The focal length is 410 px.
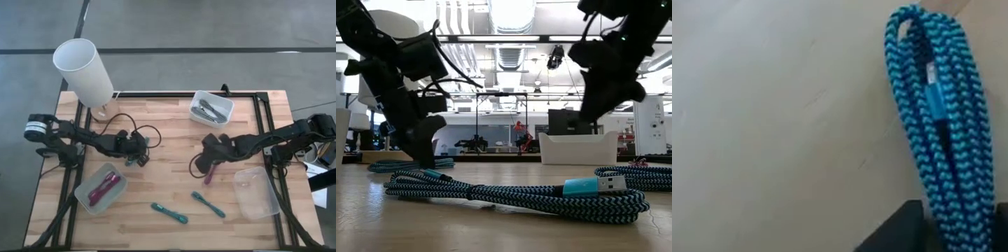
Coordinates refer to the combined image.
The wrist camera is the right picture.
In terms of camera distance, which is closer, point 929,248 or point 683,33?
point 929,248

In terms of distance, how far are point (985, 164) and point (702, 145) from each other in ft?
0.268

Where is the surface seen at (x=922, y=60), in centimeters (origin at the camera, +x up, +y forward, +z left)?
(1.7, 10.5, -2.1)

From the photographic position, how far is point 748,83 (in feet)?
0.431

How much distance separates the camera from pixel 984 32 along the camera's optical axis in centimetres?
11.6

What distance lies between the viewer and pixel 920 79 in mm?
104

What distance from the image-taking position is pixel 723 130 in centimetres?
12.9

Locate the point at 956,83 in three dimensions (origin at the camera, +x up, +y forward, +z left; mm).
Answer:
(11, 98, -28)

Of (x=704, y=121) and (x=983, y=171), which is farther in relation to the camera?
(x=704, y=121)

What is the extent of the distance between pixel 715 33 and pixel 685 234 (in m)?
0.061

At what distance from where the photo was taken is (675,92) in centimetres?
13.7

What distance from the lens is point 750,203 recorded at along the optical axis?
12.2 cm

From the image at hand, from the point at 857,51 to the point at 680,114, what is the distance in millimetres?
56

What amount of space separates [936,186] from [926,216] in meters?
0.014

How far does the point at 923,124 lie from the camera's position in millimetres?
100

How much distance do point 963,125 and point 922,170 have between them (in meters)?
0.015

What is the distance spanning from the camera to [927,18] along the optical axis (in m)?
0.103

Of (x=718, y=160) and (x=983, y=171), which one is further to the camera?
(x=718, y=160)

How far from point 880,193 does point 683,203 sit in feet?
0.184

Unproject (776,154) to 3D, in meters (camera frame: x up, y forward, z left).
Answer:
(-0.008, 0.123, 0.017)

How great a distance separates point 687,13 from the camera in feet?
0.470
